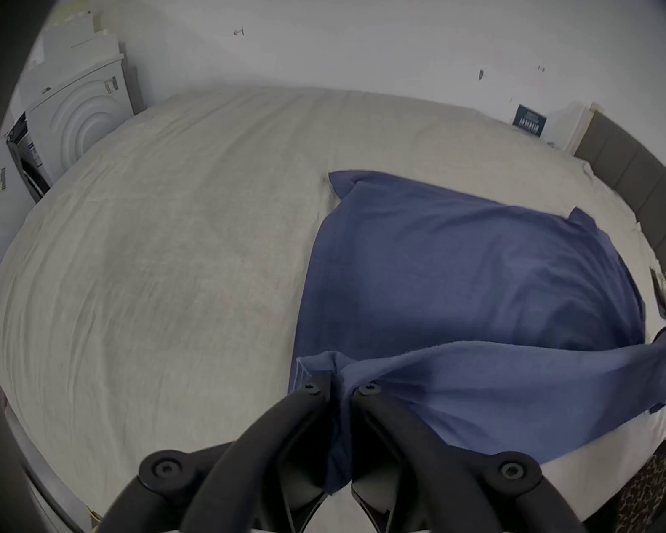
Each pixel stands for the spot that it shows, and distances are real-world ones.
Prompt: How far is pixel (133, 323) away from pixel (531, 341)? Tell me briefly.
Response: From pixel (133, 323) to pixel (531, 341) it is 16.0 in.

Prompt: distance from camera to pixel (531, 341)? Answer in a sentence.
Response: From where the picture was taken, pixel (531, 341) is about 7.1 in away.

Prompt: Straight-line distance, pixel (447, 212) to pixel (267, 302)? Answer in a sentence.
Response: A straight line from pixel (447, 212) to pixel (267, 302) would be 9.6 in long.

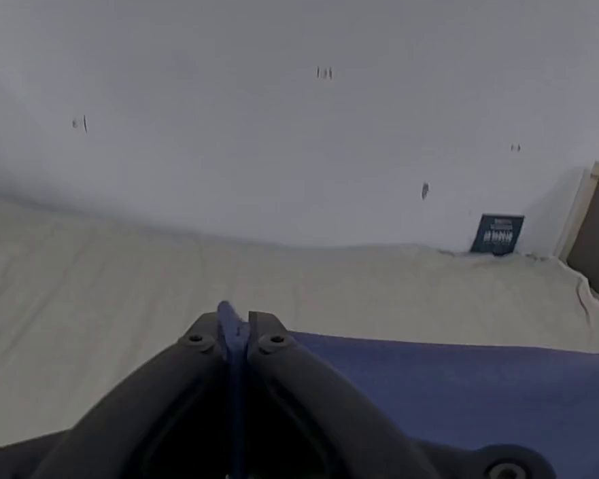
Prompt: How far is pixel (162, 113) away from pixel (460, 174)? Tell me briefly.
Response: From pixel (162, 113) to pixel (460, 174) it is 33.6 in.

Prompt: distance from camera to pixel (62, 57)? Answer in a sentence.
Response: From where the picture was taken, pixel (62, 57) is about 31.5 in away.

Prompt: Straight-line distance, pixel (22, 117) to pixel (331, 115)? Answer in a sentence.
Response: A straight line from pixel (22, 117) to pixel (331, 115) would be 34.9 in long.

